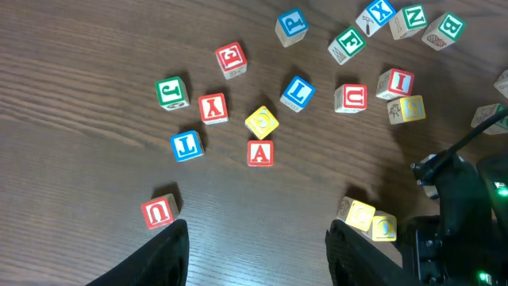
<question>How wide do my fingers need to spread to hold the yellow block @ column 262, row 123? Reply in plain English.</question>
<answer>A gripper closing on the yellow block @ column 262, row 123 needs an opening of about 3.1 centimeters.</answer>
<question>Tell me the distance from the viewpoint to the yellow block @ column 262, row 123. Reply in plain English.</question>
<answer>The distance between the lens and the yellow block @ column 262, row 123 is 30.6 centimeters.</answer>
